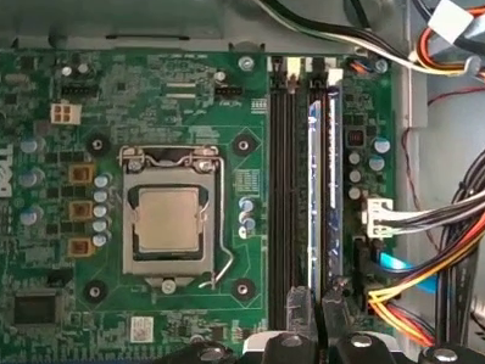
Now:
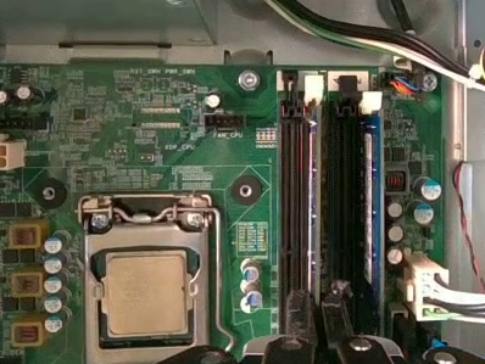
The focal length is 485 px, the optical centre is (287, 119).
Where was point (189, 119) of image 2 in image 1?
[202, 92]
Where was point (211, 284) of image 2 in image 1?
[216, 214]
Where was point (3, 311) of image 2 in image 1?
[60, 232]
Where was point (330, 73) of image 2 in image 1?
[307, 58]
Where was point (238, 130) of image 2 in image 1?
[238, 100]
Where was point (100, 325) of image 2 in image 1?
[133, 243]
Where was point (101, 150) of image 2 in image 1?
[137, 113]
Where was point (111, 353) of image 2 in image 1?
[141, 264]
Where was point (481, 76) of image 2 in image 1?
[417, 59]
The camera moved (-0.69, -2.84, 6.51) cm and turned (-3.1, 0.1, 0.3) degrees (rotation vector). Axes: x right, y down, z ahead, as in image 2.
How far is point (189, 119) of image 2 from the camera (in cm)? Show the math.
In image 1: (202, 92)
Lens distortion: small
Without the rotation = (202, 92) rotated by (3.1, -0.1, -0.3) degrees = (201, 66)
Disparity in y = 66 - 119 = -53 px
Pixels from centre = 66 - 119 = -53 px
Depth = (focal length · move down - pixels from centre · move ahead) / disparity = (485 · (-2.84) - (-53) · 6.51) / (-53) = (-1377.4 - (-345.03)) / (-53) = -1032.37 / (-53) = 19.5 cm
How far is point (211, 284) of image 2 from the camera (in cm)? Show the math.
In image 1: (216, 214)
Lens distortion: small
Without the rotation = (216, 214) rotated by (3.1, -0.1, -0.3) degrees = (216, 187)
Disparity in y = 187 - 284 = -97 px
Pixels from centre = 187 - 119 = 68 px
Depth = (focal length · move down - pixels from centre · move ahead) / disparity = (485 · (-2.84) - 68 · 6.51) / (-97) = (-1377.4 - 442.68) / (-97) = -1820.08 / (-97) = 18.8 cm
